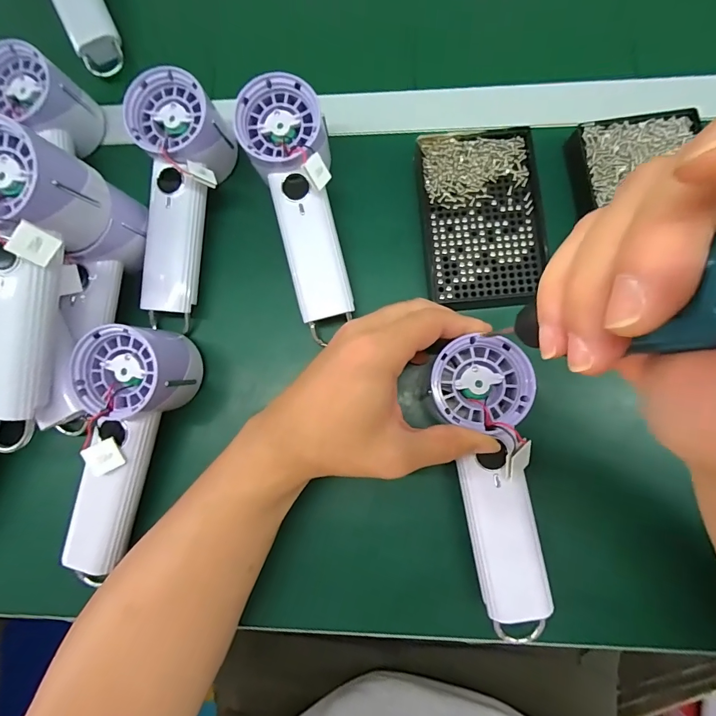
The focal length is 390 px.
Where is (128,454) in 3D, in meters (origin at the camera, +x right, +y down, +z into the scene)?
(-0.159, 0.067, 0.269)

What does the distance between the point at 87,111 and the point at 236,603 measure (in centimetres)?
40.5

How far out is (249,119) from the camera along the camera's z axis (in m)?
0.284

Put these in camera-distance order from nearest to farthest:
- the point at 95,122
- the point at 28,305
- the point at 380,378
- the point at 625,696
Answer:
1. the point at 380,378
2. the point at 28,305
3. the point at 95,122
4. the point at 625,696

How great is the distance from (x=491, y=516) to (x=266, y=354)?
240 millimetres

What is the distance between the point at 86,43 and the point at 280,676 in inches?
25.52

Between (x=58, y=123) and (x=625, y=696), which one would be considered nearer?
(x=58, y=123)

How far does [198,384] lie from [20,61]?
287 millimetres

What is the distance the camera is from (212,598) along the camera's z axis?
0.739ft

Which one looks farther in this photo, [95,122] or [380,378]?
[95,122]

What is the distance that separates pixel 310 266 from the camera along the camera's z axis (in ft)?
0.951

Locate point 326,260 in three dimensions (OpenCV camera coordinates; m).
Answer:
(-0.024, -0.073, 0.291)

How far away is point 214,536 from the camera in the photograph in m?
0.222

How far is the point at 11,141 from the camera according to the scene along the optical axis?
223 mm

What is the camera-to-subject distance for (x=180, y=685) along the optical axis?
23.2cm

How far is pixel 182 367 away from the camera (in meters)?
0.280

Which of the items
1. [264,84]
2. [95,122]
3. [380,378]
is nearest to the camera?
[380,378]

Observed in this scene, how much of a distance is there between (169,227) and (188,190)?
0.032m

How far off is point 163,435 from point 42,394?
80mm

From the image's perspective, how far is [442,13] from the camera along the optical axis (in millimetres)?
658

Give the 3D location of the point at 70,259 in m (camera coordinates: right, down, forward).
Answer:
(-0.207, -0.071, 0.279)

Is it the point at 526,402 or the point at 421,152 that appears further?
the point at 421,152

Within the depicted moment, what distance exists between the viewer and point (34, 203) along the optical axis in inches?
8.66
